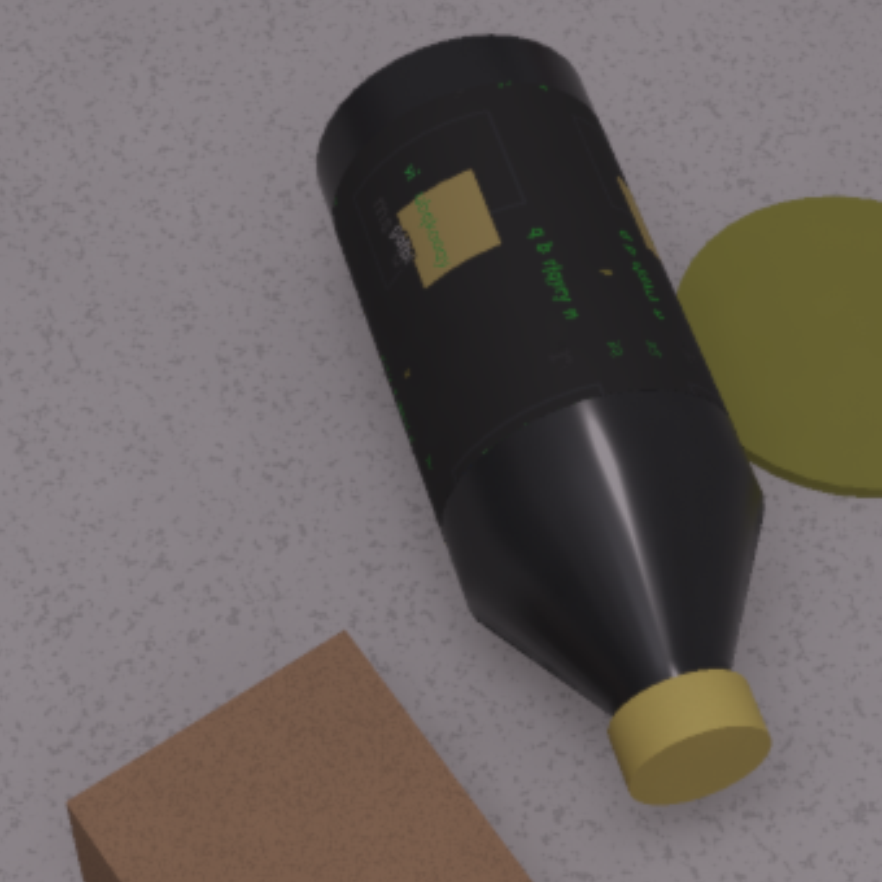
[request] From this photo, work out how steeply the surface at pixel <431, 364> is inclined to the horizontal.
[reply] 57°
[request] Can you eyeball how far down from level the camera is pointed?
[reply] 54°
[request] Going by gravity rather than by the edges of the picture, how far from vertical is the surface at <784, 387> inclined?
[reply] 90°
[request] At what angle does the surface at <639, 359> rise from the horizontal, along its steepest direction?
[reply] 19°
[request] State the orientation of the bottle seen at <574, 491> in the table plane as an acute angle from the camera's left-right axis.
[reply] 74°
